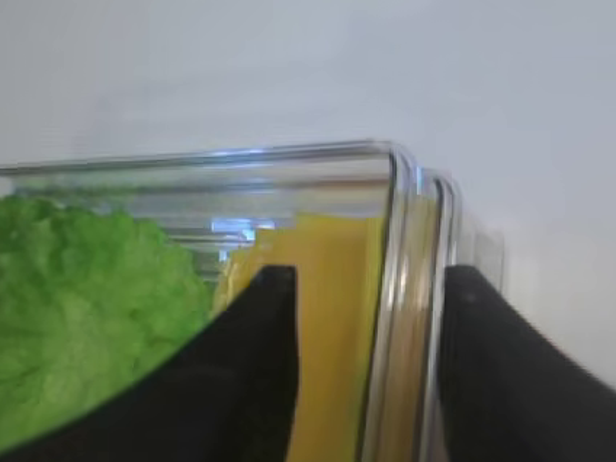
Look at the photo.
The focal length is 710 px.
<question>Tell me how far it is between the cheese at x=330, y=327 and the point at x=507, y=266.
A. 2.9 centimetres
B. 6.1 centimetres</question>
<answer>B. 6.1 centimetres</answer>
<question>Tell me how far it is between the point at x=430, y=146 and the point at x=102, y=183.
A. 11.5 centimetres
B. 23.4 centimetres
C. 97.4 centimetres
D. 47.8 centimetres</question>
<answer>A. 11.5 centimetres</answer>
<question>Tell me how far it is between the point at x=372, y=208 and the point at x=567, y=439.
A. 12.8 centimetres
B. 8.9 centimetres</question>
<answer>A. 12.8 centimetres</answer>
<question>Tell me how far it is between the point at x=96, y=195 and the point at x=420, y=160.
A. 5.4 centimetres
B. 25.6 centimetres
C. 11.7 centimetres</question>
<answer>C. 11.7 centimetres</answer>
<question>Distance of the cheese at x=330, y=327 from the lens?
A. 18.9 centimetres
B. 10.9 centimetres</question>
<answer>A. 18.9 centimetres</answer>
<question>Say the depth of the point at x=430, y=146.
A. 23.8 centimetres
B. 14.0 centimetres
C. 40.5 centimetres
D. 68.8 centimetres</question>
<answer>A. 23.8 centimetres</answer>
